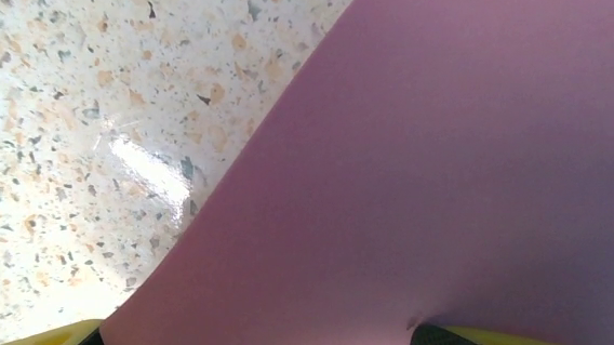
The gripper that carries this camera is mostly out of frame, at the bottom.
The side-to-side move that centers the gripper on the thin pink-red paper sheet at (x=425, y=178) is 2.8 centimeters right.
